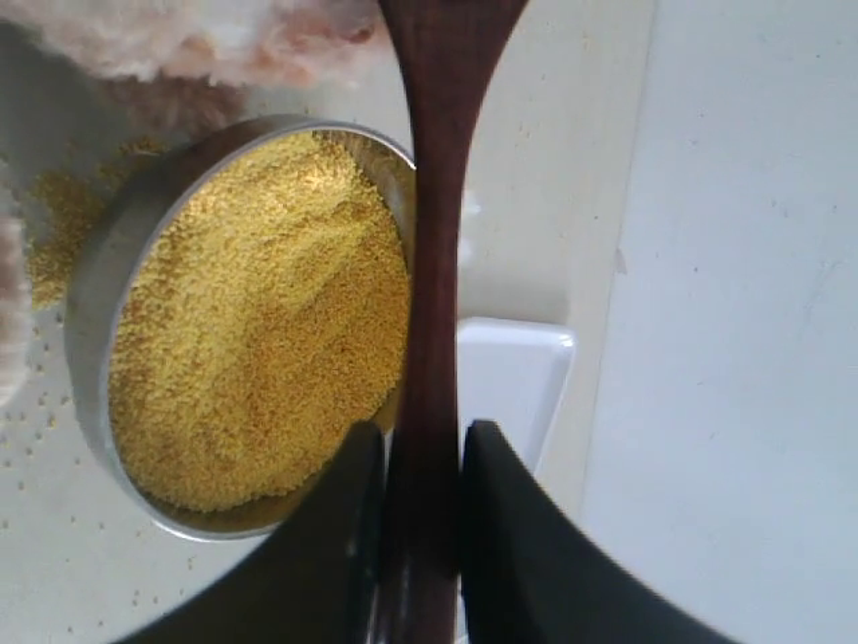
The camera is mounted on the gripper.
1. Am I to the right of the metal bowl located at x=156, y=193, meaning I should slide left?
Yes.
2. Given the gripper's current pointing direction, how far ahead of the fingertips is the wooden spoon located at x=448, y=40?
The wooden spoon located at x=448, y=40: 1.1 centimeters.
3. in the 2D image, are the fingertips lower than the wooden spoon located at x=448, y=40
Yes.
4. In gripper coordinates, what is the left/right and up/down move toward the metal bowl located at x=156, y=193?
Go 6.8 centimeters left and 3.6 centimeters up.
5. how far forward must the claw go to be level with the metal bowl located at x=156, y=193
6.9 centimeters more.
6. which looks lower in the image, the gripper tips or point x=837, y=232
In the image, the gripper tips appear lower than point x=837, y=232.
